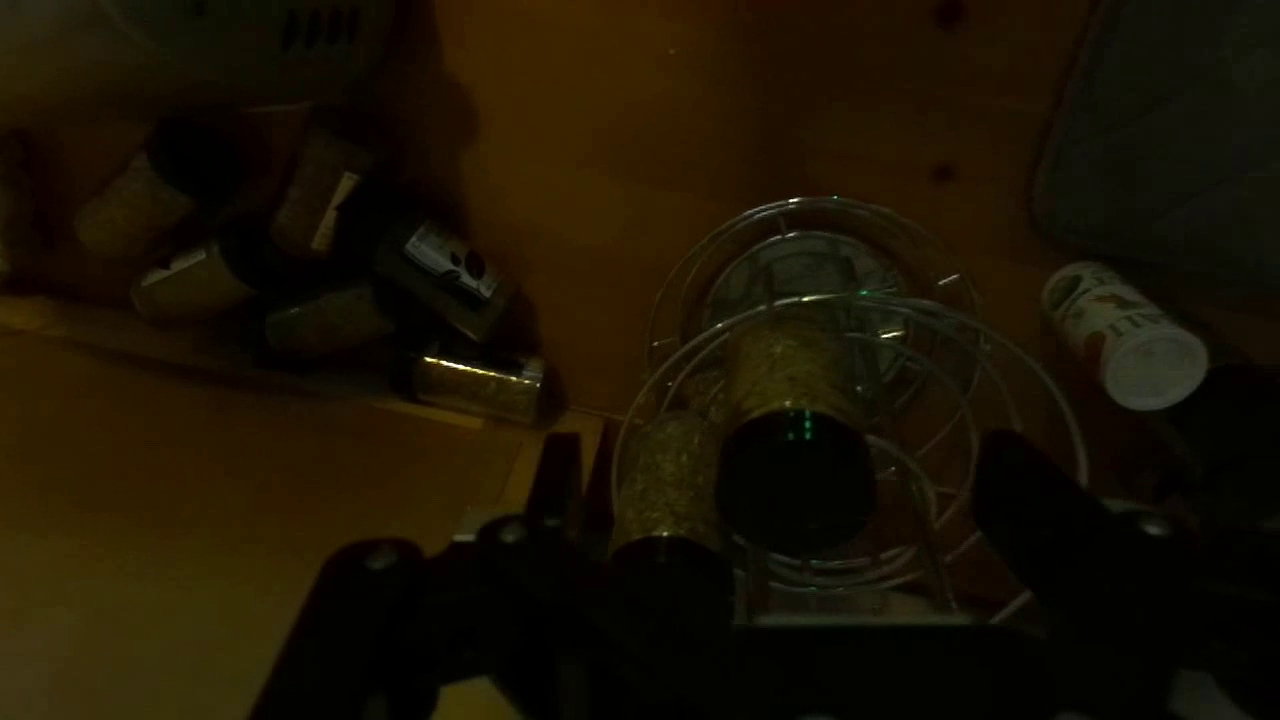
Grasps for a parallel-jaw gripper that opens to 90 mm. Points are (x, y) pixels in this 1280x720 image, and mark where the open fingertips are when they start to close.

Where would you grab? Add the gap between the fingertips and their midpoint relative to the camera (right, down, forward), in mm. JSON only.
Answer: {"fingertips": [[1067, 384], [1190, 292]], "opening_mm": 66, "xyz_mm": [232, -12, 355]}

